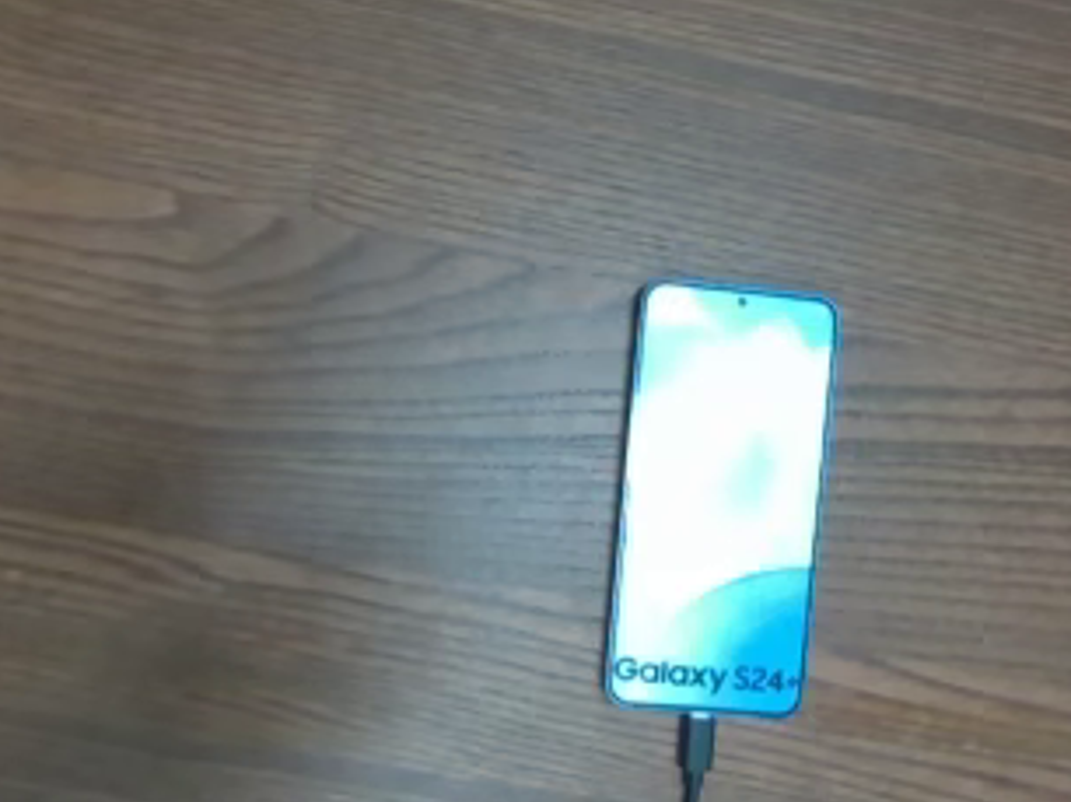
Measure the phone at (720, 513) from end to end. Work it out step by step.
Real size ≈ 15.6 cm
Edge pixels: (702, 709), (741, 287)
Size in pixels = √((741 - 702)² + (709 - 287)²) = 424 px
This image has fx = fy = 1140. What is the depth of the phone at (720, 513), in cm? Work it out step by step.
Distance = focal length · real size / size in pixels = 1140 · 15.6 / 424 = 41.9 cm
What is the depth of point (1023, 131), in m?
0.436
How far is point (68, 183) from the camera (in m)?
0.407
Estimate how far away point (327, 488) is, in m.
0.417
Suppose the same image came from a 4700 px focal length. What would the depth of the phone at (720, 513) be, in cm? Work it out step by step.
Distance = focal length · real size / size in pixels = 4700 · 15.6 / 424 = 172.9 cm
